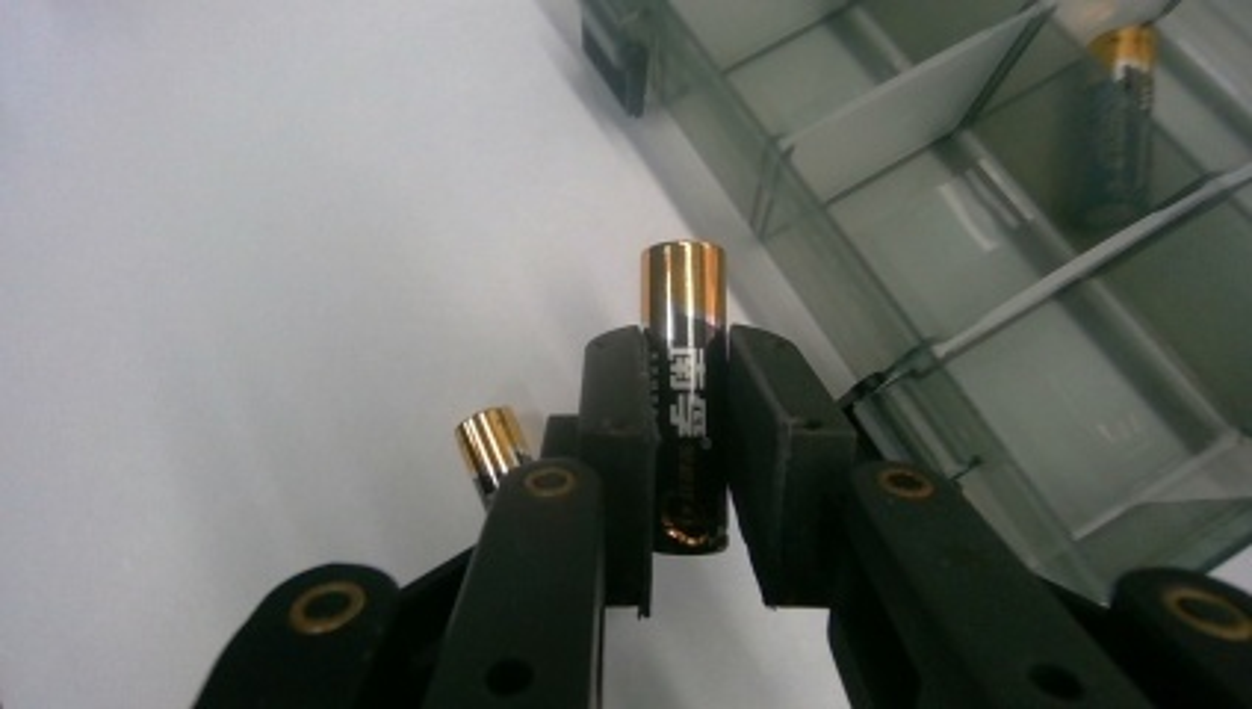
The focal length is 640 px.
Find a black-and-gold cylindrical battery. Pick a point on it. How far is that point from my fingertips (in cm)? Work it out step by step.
Where the fingertips would meet: pixel (675, 391), depth ≈ 11.2 cm
Black-and-gold cylindrical battery: pixel (683, 264), depth ≈ 10.1 cm
Forward = object depth - fingertip depth = 10.1 - 11.2 = -1.1 cm
Right of the fingertips ≈ 0.0 cm
Down from the fingertips ≈ -2.1 cm
Distance = √(forward² + right² + down²) = √((-1.1)² + 0.0² + (-2.1)²) = 2.4 cm
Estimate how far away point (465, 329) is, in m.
0.164
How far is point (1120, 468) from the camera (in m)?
0.141
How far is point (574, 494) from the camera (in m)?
0.069
